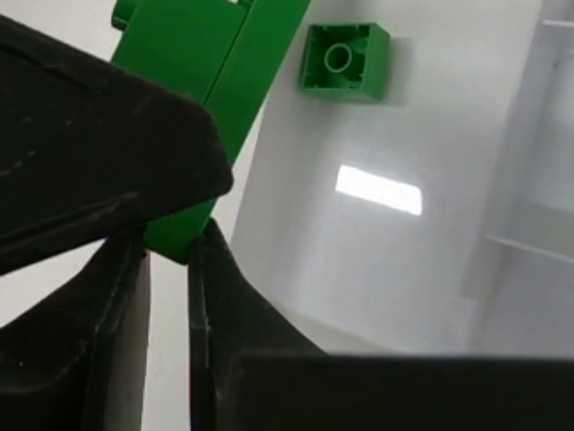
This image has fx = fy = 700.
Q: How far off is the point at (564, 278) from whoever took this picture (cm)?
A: About 27.7cm.
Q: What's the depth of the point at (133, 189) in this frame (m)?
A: About 0.092m.
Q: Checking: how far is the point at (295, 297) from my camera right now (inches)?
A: About 13.3in.
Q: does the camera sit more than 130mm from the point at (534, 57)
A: Yes.
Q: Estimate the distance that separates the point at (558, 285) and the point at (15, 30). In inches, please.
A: About 9.5in.
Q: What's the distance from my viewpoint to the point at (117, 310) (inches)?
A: About 3.7in.
